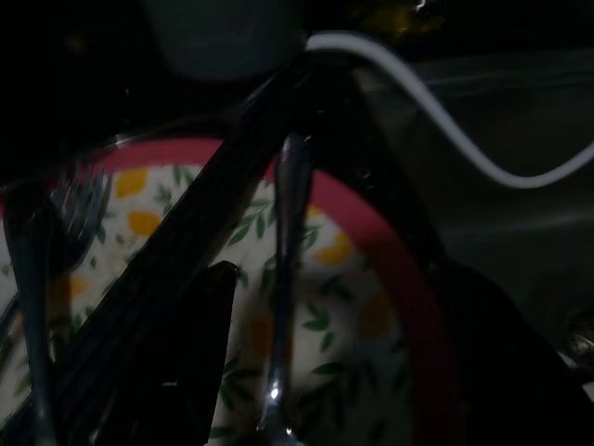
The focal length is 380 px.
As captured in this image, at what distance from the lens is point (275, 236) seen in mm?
162

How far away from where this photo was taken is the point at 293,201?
16.7 centimetres

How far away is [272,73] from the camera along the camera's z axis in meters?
0.238

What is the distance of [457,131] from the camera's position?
285 millimetres

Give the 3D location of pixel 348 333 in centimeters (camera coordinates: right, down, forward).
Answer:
(1.7, 4.0, 13.6)

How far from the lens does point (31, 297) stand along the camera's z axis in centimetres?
13.8

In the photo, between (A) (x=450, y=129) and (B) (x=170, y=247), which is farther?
(A) (x=450, y=129)

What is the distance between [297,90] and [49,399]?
195 millimetres

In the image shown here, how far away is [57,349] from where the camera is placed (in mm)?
134

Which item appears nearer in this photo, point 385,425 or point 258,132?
point 385,425

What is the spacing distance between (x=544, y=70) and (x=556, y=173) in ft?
0.306

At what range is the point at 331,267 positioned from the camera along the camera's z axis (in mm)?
150

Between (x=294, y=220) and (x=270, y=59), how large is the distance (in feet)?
0.404

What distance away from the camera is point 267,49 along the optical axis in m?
0.227

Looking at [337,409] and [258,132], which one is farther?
[258,132]

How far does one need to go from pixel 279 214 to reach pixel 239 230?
1.9cm

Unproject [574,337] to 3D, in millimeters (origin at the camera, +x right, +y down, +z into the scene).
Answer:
(276, 116, 376)

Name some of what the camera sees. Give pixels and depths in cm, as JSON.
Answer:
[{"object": "spoon", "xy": [285, 232], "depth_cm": 16.0}, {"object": "fork", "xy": [78, 209], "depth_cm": 17.0}]
